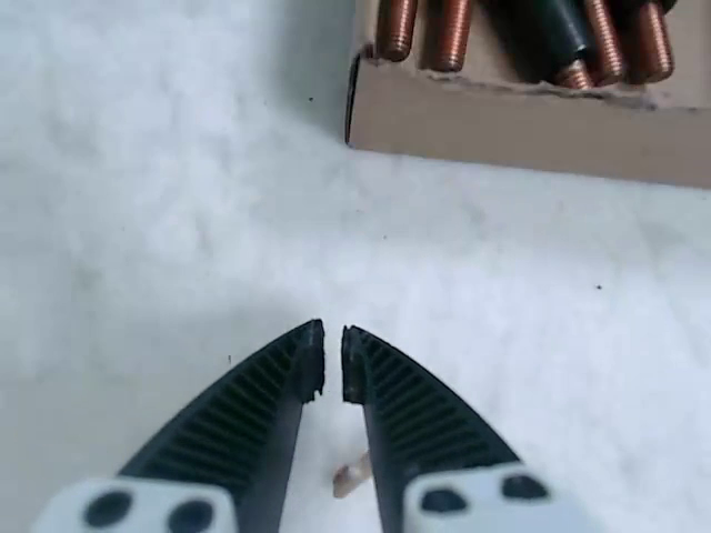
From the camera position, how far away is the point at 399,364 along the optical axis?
0.118 meters

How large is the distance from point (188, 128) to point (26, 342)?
9.1 centimetres

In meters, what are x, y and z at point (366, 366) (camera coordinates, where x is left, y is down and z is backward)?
(0.000, 0.023, -0.117)

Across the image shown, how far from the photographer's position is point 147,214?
0.581 feet

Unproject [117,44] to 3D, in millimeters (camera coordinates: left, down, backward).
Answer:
(93, -83, -188)

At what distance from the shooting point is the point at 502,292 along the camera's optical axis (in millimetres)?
186

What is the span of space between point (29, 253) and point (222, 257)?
0.211 ft

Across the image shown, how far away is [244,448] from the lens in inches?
3.62

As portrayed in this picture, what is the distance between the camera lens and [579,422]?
7.01 inches

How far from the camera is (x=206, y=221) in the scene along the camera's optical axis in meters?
0.179

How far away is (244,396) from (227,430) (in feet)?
0.033

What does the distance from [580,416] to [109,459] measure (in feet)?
0.522

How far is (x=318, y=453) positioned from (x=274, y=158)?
10.6cm

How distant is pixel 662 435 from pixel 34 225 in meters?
0.232

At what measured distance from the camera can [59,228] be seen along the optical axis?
0.173 metres

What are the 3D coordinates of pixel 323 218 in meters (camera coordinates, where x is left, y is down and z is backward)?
(0.015, -0.018, -0.184)

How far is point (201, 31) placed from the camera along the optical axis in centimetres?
19.2

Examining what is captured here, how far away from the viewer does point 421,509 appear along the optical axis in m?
0.075
